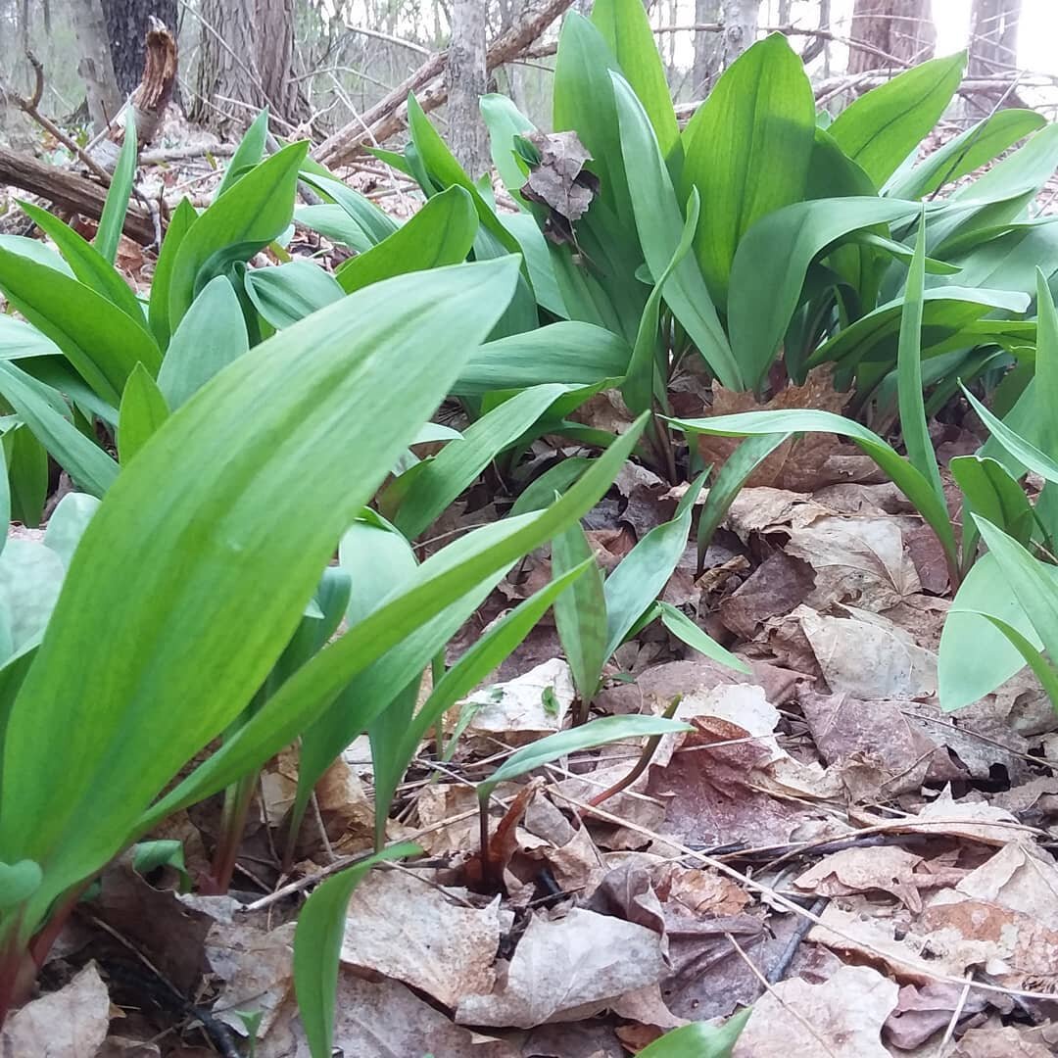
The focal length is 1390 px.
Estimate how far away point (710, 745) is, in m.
0.634
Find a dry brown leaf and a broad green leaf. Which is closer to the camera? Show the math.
Dry brown leaf: pixel (568, 971), depth ≈ 48.2 cm
Broad green leaf: pixel (389, 633), depth ≈ 37.6 cm
Depths: 37.6 < 48.2
Answer: broad green leaf
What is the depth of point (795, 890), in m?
0.552
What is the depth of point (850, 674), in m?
0.702
